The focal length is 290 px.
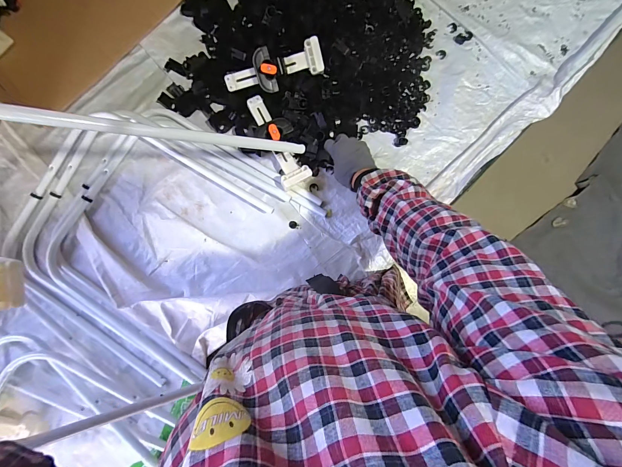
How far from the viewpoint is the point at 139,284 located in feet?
2.015

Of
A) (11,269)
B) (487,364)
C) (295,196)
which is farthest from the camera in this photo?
(295,196)

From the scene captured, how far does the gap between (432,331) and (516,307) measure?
6.2 cm

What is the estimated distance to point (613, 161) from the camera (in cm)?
131.9

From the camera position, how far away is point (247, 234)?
62.2cm

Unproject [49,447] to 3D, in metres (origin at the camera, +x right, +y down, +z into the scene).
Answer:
(-0.492, 0.403, 0.553)

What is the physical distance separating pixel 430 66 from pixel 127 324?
85.1 cm

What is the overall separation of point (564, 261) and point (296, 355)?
60.30 inches

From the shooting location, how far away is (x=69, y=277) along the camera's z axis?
24.81 inches

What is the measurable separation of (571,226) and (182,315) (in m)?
1.601

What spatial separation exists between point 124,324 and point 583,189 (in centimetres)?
180.4

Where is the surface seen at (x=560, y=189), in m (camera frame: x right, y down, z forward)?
(1.142, -0.200, 1.344)

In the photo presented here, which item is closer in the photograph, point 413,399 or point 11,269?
point 413,399

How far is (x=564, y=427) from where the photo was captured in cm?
13.7

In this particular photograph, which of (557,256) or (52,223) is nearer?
(52,223)

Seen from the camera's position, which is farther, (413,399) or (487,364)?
(487,364)

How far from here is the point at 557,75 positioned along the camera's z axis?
629mm

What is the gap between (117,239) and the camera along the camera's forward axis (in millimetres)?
631

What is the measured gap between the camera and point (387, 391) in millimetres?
168

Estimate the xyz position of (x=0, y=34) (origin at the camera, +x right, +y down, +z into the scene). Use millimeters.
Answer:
(-706, -451, 667)

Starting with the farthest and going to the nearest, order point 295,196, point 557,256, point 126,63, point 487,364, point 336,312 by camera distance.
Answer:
point 557,256
point 126,63
point 295,196
point 336,312
point 487,364

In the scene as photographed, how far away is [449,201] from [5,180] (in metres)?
0.977

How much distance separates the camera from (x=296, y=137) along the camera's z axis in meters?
0.613
